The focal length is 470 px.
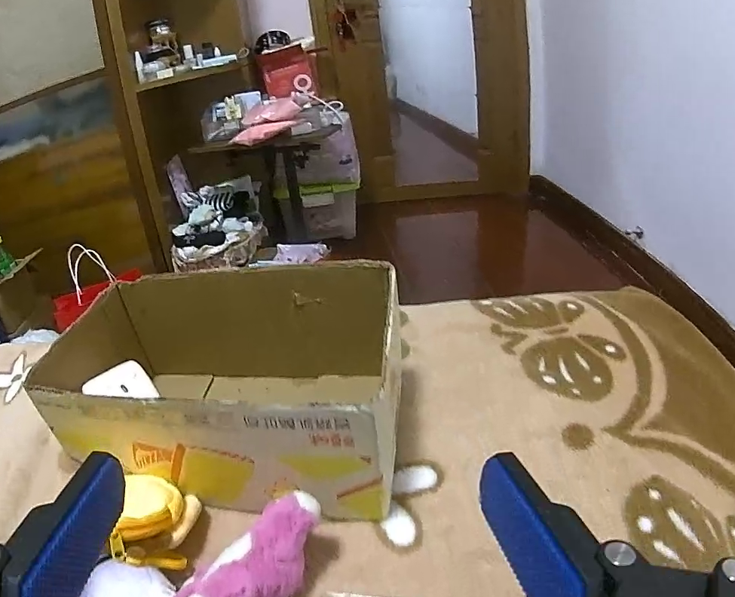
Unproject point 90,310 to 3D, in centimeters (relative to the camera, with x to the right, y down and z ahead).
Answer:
(-22.3, 0.7, 32.9)

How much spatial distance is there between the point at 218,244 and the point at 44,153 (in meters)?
0.713

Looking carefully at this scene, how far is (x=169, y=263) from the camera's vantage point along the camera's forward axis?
4.534 feet

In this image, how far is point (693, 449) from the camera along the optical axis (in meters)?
0.292

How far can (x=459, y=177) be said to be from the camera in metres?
2.093

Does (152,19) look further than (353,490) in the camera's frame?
Yes

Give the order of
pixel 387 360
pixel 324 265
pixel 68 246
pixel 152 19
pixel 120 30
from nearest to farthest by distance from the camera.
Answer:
pixel 387 360 < pixel 324 265 < pixel 120 30 < pixel 152 19 < pixel 68 246

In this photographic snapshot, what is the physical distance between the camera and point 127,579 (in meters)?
0.194

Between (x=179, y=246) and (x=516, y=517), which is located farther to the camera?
(x=179, y=246)

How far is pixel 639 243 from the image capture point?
1.394 meters

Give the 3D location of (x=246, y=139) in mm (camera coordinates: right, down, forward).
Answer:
(-294, -404, 1093)

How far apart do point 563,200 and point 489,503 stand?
6.533ft

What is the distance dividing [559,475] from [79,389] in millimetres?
361

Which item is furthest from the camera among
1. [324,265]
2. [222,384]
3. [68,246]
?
[68,246]

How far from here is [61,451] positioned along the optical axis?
1.080ft

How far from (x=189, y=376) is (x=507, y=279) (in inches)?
49.19

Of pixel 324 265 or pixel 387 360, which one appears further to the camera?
pixel 324 265

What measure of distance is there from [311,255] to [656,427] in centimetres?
111.8

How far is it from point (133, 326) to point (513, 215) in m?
1.815

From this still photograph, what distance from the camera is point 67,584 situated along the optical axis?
2.42 inches

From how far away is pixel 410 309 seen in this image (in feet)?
1.569

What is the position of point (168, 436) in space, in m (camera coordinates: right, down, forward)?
(-0.116, 0.081, 0.248)

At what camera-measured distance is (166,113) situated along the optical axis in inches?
51.14
